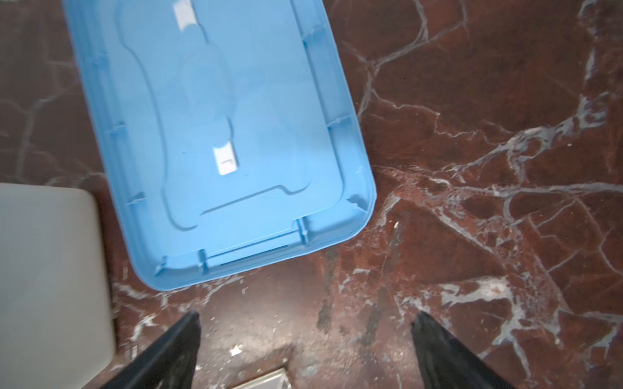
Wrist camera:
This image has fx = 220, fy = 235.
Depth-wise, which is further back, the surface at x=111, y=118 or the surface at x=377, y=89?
the surface at x=111, y=118

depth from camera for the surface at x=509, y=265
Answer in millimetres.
about 173 millimetres

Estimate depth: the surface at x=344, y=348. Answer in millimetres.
about 200 millimetres

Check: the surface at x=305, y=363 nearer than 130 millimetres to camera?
no

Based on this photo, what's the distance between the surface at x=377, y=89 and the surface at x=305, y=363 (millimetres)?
about 243 millimetres

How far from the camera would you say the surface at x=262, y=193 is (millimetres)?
about 203 millimetres

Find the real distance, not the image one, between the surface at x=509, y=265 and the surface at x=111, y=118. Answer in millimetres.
about 394 millimetres

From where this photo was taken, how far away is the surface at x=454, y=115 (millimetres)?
about 177 millimetres

